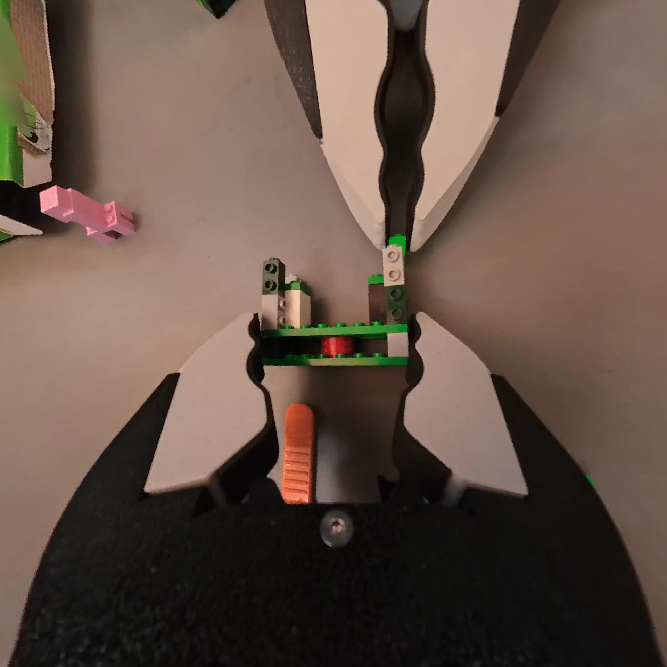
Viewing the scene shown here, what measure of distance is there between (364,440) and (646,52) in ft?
0.76

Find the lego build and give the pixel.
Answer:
(334,327)

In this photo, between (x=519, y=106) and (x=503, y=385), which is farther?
(x=519, y=106)

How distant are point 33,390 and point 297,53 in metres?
0.26

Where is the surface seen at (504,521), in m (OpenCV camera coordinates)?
(0.033, 0.036, 0.054)

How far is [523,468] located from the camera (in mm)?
63

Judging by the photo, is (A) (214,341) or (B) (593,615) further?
(A) (214,341)

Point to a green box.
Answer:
(11,108)

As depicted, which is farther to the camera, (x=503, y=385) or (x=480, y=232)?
(x=480, y=232)

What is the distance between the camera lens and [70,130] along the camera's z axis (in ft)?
0.71

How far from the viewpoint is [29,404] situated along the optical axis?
0.20 metres

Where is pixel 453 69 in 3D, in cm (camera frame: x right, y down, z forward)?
(4.0, -8.8, 9.3)

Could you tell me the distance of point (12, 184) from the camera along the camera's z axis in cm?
19.0

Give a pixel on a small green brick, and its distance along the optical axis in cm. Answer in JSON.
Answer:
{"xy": [397, 239], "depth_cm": 12.8}

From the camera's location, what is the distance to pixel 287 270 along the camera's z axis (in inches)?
6.44

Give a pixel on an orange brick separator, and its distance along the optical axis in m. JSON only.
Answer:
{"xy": [297, 454], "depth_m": 0.145}

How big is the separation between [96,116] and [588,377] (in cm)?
35.6

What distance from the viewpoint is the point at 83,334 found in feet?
0.63

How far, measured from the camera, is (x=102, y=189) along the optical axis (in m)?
0.20

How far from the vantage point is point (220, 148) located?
183 millimetres

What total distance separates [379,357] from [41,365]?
0.790 ft
